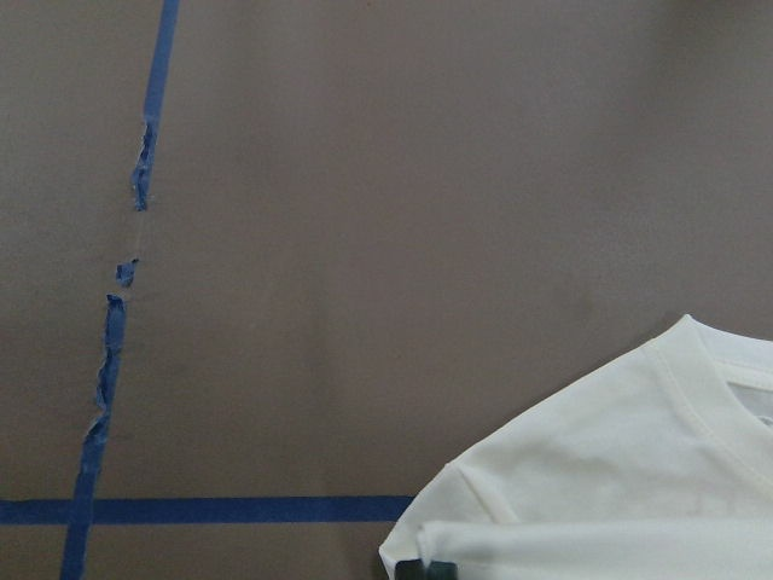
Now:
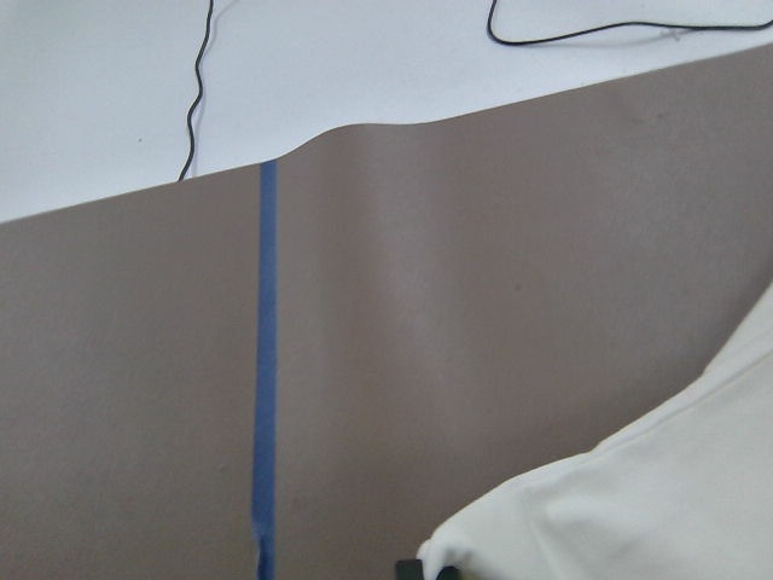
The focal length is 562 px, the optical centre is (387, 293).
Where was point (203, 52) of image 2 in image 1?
out of view
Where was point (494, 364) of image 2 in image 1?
[371, 19]
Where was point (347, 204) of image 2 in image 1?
out of view
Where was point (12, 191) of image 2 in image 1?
out of view
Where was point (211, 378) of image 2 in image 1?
out of view
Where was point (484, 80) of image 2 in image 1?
out of view
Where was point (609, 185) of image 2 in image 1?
out of view
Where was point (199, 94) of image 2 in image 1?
out of view
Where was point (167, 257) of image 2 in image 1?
out of view
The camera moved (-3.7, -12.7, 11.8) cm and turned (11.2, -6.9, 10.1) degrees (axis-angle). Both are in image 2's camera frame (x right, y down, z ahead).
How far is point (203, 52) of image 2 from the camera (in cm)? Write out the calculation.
In image 1: out of view, so can't triangulate
Depth by eye: about 60.1 cm
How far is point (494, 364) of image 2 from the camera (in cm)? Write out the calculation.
In image 1: (371, 19)
Lens distortion: small
With the camera's turn undone = (371, 19) rotated by (-11.2, 6.9, -10.1) degrees = (402, 145)
Shift in y = 145 - 364 = -219 px
Pixels from centre = 145 - 293 = -148 px
Depth = (focal length * move down - pixels from centre * move ahead) / shift = (562 * (-12.7) - (-148) * 11.8) / (-219) = (-7137.4 - (-1746.4)) / (-219) = -5391 / (-219) = 24.6 cm
